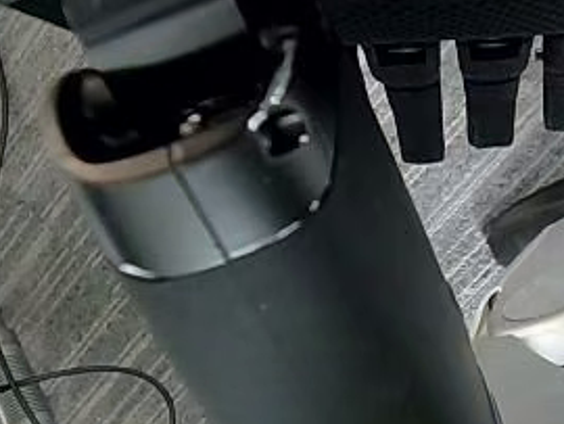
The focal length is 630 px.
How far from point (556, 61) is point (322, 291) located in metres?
0.088

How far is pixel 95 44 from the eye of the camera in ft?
0.249

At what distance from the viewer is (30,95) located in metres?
0.793

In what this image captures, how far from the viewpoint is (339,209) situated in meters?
0.080

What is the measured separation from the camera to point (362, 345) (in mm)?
84

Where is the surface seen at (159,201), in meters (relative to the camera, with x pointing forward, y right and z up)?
(0.074, -0.013, 0.001)

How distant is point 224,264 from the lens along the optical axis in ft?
0.252

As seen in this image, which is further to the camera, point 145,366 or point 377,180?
point 145,366

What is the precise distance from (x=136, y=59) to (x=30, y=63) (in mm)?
774

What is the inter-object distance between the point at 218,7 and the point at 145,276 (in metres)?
0.033

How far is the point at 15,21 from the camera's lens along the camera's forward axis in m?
0.785

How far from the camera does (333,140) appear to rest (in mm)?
78

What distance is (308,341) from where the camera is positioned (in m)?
0.082

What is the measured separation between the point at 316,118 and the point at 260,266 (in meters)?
0.019

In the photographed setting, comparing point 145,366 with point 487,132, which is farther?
point 145,366

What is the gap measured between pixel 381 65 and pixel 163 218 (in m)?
0.072

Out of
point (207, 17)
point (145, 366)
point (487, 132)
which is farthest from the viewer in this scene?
point (145, 366)

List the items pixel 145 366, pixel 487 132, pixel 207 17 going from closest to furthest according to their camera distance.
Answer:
pixel 207 17 → pixel 487 132 → pixel 145 366

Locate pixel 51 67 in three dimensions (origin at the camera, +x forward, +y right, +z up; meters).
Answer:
(0.776, -0.254, 0.163)

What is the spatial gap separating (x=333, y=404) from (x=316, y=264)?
0.83 inches

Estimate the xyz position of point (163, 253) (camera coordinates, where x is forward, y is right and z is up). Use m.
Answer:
(0.078, -0.013, -0.005)

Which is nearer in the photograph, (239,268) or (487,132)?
(239,268)

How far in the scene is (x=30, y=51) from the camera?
785 millimetres
